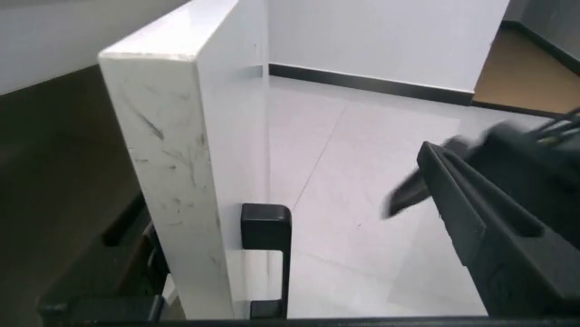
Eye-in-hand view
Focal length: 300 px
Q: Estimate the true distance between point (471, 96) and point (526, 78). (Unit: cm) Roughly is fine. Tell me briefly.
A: Around 54 centimetres.
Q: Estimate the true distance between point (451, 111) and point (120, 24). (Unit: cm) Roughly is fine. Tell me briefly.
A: Around 165 centimetres.
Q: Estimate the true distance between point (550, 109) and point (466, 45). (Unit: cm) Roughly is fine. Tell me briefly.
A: Around 55 centimetres.
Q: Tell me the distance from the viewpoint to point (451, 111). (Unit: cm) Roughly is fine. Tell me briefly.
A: Approximately 154 centimetres.
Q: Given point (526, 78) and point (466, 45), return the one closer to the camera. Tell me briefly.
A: That would be point (466, 45).
